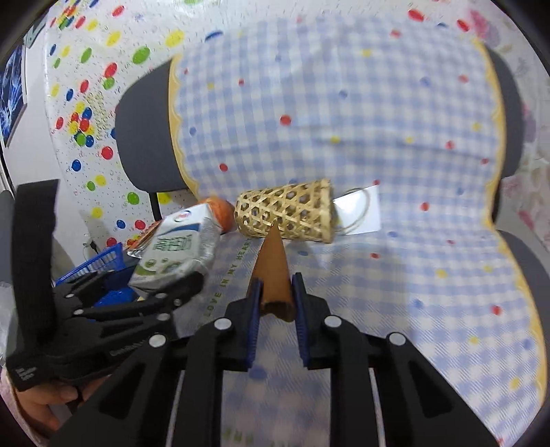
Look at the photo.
What is the direct line distance between point (447, 279) and the brown leather sheath at (273, 272)? -> Around 8.9 inches.
distance from camera to the brown leather sheath at (273, 272)? -> Around 5.0 inches.
Guess how far point (175, 290) is from the lens. -> Around 5.3 inches.
